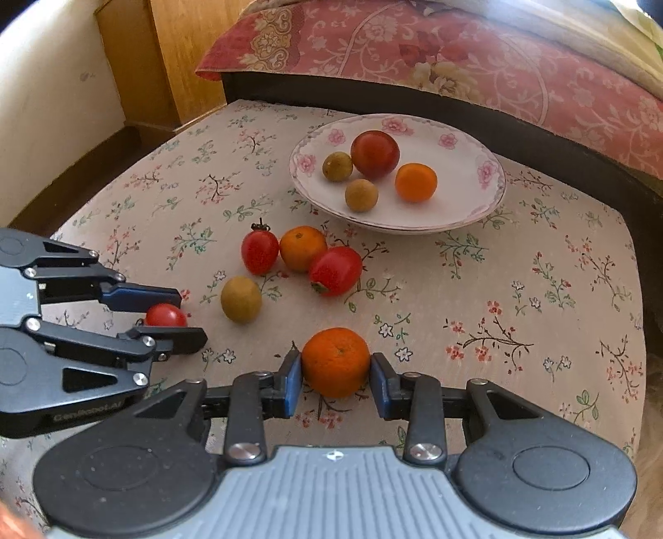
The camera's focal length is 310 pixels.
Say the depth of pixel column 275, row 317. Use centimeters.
19.1 cm
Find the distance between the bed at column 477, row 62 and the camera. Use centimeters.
23.4 cm
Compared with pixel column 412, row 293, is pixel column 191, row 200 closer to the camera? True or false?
false
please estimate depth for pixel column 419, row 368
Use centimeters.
16.5 cm
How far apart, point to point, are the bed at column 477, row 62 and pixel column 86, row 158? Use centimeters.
122.0 cm
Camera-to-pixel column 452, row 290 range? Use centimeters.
19.4 cm
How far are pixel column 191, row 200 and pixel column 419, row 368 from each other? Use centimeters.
25.0 cm
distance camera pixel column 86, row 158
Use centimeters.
78.6 cm
